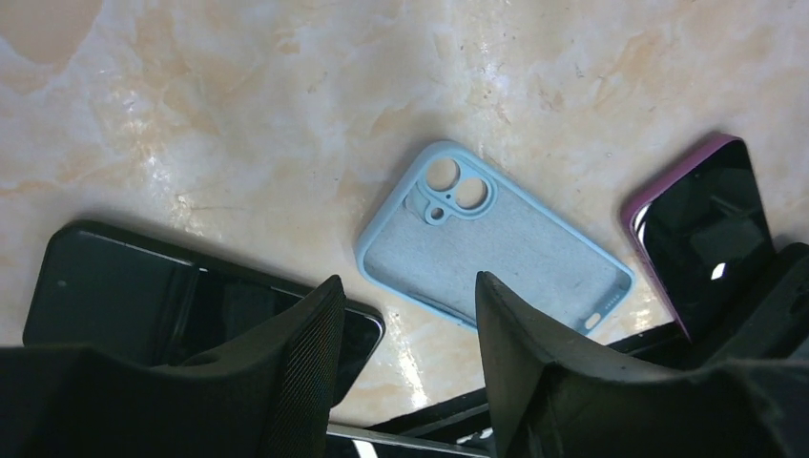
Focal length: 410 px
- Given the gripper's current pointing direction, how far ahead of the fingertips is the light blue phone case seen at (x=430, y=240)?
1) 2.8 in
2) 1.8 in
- 2
